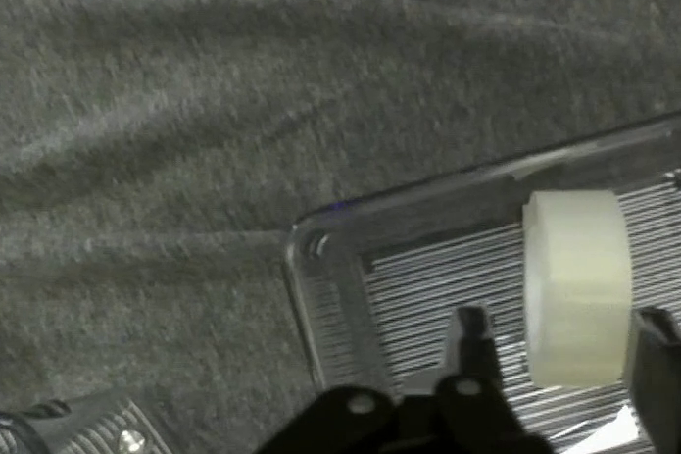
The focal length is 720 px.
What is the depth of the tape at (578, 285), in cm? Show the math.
Real span ≈ 5.2 cm
Edges: (578, 190), (578, 386)
Span in the image = 386 - 190 = 196 px
Distance from the camera = focal length × real span / span in the image = 720 × 5.2 / 196 = 19.1 cm
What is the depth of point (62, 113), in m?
0.23
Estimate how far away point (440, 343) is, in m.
0.23
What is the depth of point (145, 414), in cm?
23.3
